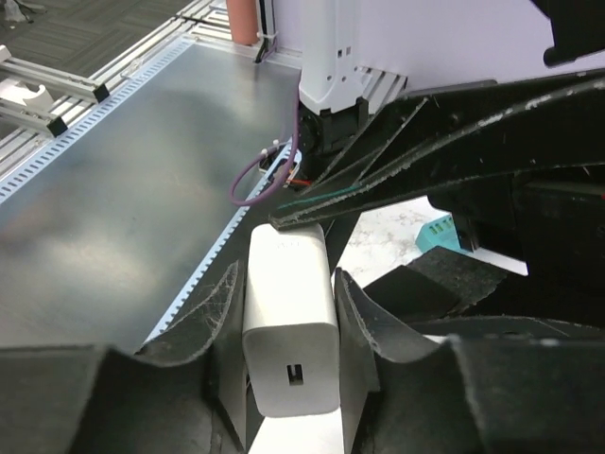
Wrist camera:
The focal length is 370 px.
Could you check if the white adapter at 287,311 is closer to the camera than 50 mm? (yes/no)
no
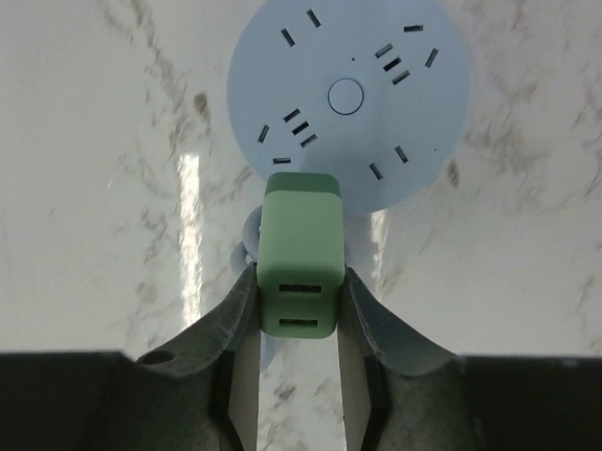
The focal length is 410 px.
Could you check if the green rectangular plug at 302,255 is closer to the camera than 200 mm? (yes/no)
yes
